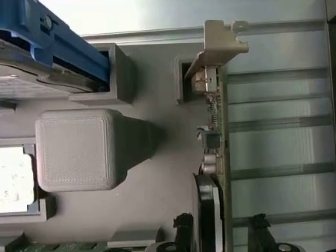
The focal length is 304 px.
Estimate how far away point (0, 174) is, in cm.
22.6
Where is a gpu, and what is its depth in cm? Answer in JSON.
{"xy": [216, 137], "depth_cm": 16.9}
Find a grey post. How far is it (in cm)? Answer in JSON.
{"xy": [82, 148], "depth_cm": 10.1}
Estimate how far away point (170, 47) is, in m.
0.24
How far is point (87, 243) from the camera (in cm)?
23.9
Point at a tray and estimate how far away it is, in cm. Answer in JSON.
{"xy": [151, 198], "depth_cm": 24.5}
